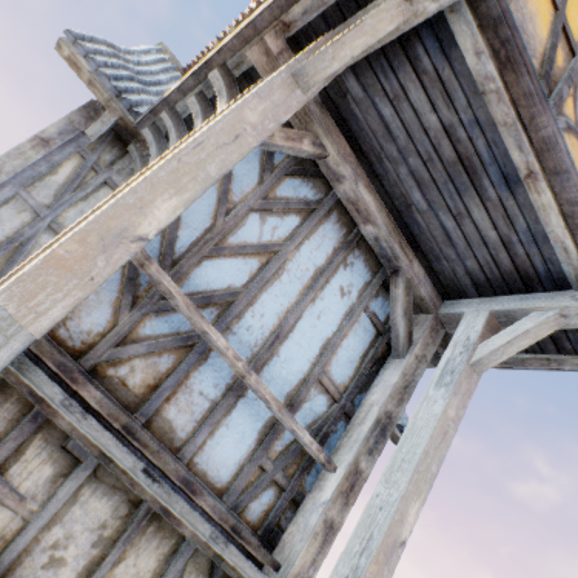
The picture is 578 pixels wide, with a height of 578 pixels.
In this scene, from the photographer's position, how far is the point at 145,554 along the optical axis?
3.31m

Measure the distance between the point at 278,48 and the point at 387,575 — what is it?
13.1 feet

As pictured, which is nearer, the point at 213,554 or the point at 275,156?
the point at 213,554

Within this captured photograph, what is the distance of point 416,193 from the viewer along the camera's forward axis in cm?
435

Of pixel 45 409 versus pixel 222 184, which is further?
pixel 222 184

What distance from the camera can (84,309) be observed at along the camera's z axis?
3.21m

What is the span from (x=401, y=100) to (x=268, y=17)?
1289 mm

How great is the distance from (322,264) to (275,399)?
142cm

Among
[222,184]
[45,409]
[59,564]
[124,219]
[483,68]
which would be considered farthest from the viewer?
[222,184]

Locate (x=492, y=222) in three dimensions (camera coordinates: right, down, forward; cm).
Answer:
(171, -56, 412)

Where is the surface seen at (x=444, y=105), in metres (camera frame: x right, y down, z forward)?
(1.16, -1.37, 3.66)

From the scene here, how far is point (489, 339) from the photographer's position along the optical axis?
4276 mm

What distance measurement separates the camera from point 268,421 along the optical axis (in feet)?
13.2

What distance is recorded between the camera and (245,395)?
3919mm

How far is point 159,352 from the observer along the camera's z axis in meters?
3.50

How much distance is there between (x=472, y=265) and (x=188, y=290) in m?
2.61

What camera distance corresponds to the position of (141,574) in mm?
3277

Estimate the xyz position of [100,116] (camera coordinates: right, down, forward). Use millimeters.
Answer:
(-2374, -2186, 6274)

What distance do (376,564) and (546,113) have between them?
325 centimetres

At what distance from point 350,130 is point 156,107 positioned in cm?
251

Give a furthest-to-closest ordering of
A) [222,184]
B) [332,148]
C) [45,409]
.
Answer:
[332,148], [222,184], [45,409]

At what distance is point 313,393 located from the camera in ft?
14.3

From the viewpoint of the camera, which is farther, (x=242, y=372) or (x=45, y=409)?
(x=242, y=372)
